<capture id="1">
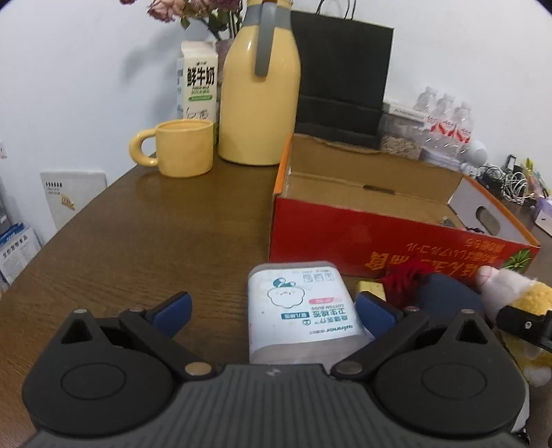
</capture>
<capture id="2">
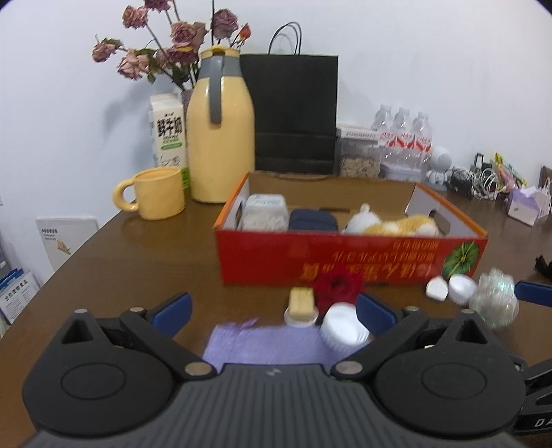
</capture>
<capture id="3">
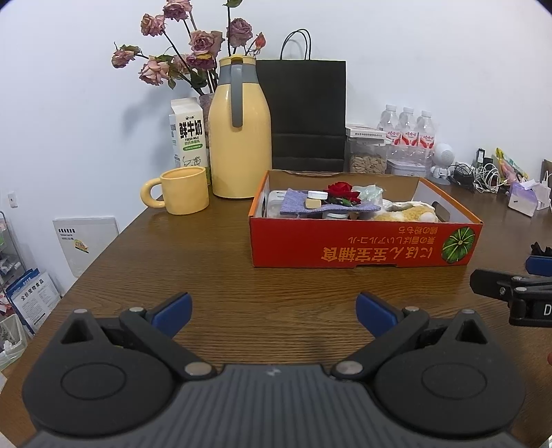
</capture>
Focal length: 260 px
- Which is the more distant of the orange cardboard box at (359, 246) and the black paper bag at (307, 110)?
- The black paper bag
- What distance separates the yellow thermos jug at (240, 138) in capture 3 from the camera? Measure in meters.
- 0.490 m
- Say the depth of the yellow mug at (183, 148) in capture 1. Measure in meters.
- 0.352 m
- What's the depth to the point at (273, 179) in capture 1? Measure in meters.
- 0.395 m
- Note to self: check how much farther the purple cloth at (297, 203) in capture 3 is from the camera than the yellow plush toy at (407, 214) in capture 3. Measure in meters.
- 0.062 m
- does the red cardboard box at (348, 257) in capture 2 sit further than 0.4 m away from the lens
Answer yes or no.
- No
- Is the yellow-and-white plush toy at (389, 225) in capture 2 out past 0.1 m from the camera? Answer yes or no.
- Yes
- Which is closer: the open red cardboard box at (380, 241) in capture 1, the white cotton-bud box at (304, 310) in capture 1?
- The white cotton-bud box
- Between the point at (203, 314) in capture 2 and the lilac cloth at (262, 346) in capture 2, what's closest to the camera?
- The lilac cloth at (262, 346) in capture 2
